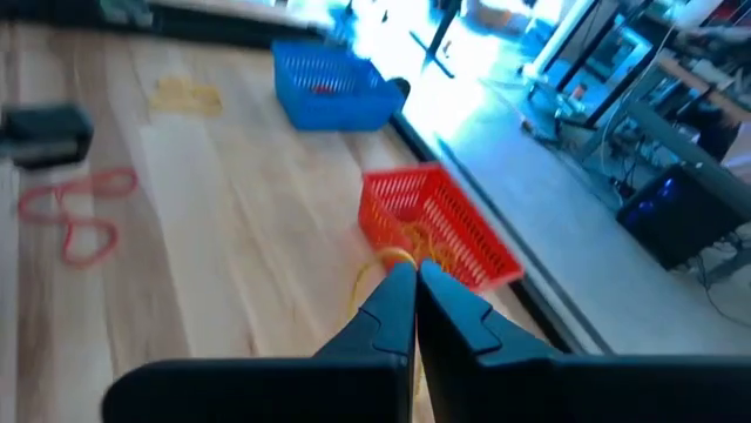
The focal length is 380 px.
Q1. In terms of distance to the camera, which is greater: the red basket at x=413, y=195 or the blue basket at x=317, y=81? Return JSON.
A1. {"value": "blue basket"}

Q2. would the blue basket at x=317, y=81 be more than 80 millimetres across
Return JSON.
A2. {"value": true}

